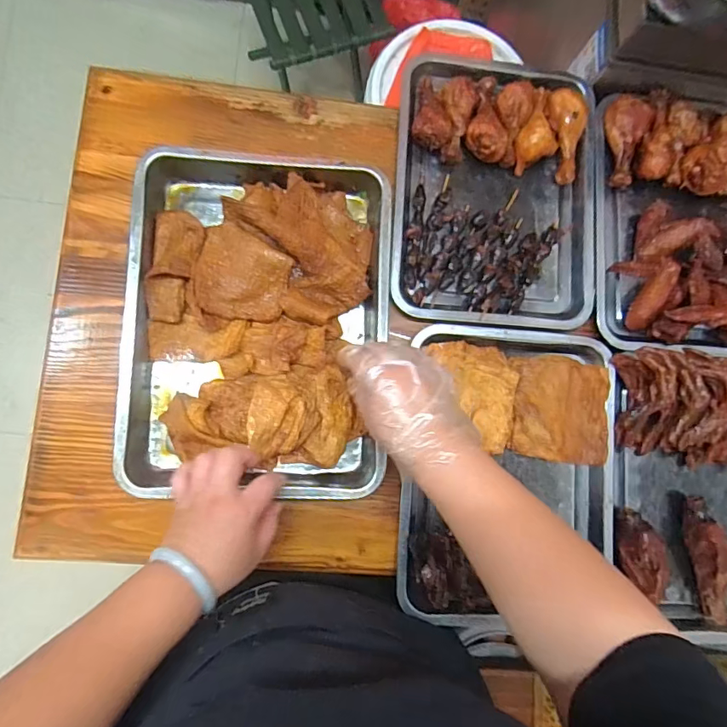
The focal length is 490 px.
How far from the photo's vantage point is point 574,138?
2.083 feet

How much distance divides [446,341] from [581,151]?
31.2 centimetres

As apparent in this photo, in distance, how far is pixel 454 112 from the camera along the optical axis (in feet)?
2.03

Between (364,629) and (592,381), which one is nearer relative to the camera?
(364,629)

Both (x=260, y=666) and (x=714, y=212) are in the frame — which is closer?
(x=260, y=666)

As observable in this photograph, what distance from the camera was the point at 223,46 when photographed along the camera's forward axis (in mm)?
1347

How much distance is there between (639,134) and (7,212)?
1.45 metres

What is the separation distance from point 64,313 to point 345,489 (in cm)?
38.9

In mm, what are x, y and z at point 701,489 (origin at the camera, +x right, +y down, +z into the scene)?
(440, 163, 640)

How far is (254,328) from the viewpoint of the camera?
593 mm

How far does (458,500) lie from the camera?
40.8 cm

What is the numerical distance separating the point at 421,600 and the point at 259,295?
1.323ft

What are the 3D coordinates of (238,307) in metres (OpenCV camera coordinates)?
(-0.149, -0.066, 0.587)

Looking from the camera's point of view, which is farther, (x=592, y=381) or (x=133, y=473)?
(x=592, y=381)

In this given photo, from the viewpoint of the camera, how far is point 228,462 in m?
0.46

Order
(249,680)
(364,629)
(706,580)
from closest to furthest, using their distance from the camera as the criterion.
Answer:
1. (249,680)
2. (364,629)
3. (706,580)

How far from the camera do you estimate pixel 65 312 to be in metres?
0.58

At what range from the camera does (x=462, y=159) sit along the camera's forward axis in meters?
0.64

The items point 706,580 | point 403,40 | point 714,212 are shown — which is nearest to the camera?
point 706,580

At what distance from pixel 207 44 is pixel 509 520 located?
1.48 m

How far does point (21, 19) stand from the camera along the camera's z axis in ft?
4.21

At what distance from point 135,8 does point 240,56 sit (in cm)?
29.5

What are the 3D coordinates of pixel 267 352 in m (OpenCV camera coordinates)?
(-0.112, -0.012, 0.578)
